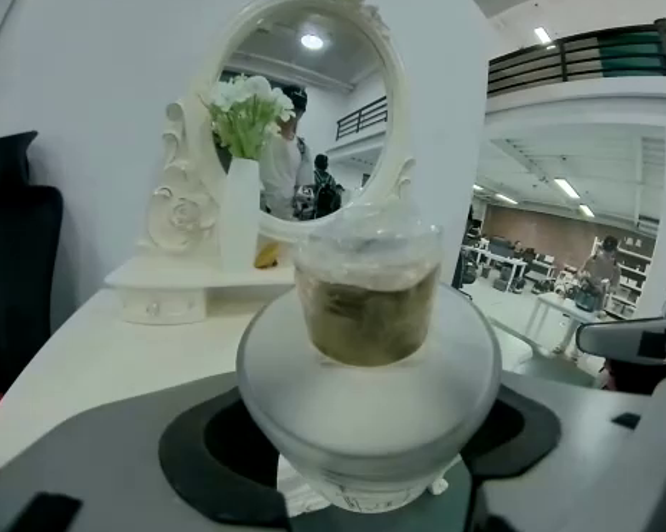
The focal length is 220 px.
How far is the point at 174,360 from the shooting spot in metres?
0.288

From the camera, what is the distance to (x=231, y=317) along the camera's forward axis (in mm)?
423

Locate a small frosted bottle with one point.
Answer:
[369,311]

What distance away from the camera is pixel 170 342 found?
320mm

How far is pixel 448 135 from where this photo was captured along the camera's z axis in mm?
609

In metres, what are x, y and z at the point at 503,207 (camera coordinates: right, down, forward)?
(4.424, -1.557, 4.532)

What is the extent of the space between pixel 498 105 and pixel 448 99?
2.398 m

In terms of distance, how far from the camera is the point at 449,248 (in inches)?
30.38

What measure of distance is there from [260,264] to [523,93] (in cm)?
318.3

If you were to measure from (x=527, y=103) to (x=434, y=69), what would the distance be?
7.925 feet

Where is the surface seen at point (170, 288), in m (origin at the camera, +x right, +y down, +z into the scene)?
(-0.278, 0.040, 0.334)

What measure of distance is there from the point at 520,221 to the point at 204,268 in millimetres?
6689

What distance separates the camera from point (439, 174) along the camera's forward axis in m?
0.643

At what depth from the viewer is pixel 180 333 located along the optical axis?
0.345 meters

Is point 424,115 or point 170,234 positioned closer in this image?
point 170,234

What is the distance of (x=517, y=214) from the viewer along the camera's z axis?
4416 mm

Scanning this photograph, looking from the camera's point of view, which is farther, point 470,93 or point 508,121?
point 508,121

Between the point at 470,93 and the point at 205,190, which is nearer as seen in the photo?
the point at 205,190
